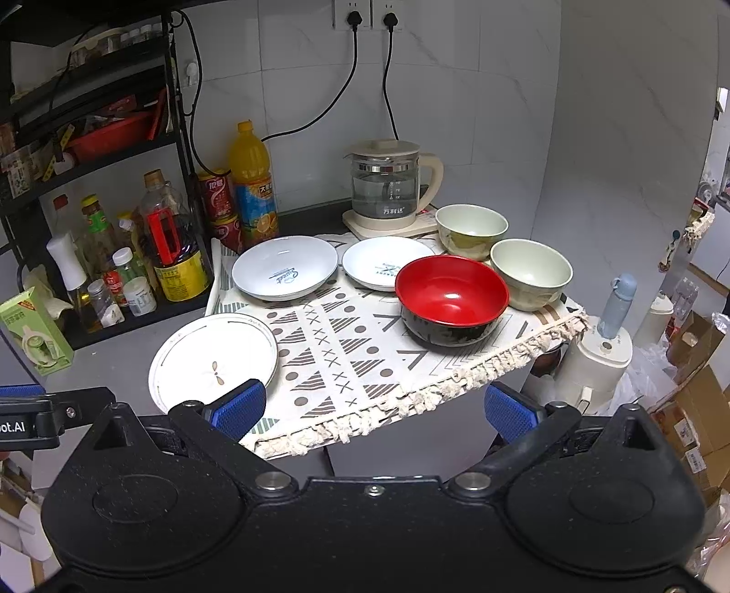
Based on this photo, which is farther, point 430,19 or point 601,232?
point 601,232

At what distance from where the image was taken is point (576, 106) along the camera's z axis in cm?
83.4

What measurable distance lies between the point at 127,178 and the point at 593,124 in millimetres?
1274

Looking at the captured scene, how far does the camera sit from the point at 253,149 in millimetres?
562

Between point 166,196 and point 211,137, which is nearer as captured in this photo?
point 166,196

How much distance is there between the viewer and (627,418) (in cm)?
7.0

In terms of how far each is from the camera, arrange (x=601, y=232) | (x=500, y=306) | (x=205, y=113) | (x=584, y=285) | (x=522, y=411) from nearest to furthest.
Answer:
(x=522, y=411) → (x=500, y=306) → (x=205, y=113) → (x=601, y=232) → (x=584, y=285)

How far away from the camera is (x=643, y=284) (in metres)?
0.830

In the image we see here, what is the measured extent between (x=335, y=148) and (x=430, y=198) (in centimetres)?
24.6

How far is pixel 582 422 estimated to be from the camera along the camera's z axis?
3.06 inches

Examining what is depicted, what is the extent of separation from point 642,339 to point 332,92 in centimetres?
124.2

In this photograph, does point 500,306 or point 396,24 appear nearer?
point 500,306

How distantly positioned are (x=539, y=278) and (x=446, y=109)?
20.21 inches

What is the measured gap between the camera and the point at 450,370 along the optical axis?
1.459ft

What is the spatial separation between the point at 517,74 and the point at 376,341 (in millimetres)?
902

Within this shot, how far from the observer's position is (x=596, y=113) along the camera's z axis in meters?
0.778

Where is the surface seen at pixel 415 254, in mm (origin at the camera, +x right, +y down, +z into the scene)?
(79, -88, 636)

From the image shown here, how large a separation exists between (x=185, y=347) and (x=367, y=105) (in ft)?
2.054

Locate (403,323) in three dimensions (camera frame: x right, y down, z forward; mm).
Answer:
(44, 34, 517)

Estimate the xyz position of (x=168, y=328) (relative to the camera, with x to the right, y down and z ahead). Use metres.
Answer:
(-0.359, 0.048, 0.513)

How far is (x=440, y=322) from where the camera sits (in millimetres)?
407

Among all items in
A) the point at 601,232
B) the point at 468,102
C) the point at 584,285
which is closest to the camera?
the point at 468,102

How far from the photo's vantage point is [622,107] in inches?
26.97
